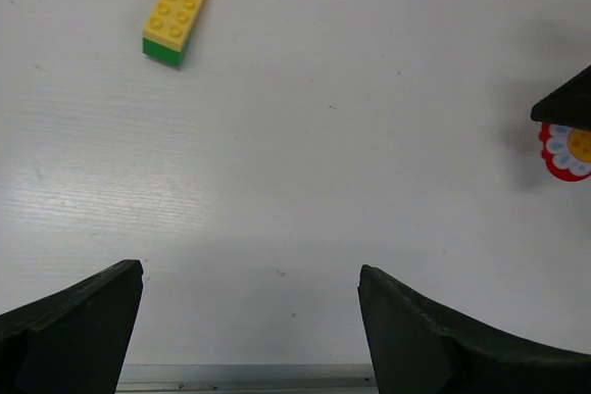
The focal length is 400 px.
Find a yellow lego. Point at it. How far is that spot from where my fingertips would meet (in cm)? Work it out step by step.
Where the fingertips would meet: pixel (247, 272), depth ≈ 14.9 cm
Yellow lego: pixel (179, 14), depth ≈ 32.1 cm
Ahead = object depth − fingertip depth = 32.1 − 14.9 = 17.2 cm
Right of the fingertips ≈ -6.3 cm
Down from the fingertips ≈ -18.8 cm
Total distance = √(ahead² + right² + down²) = √(17.2² + (-6.3)² + (-18.8)²) = 26.2 cm
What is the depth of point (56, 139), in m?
0.331
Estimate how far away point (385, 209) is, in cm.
38.0
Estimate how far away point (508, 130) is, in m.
0.405
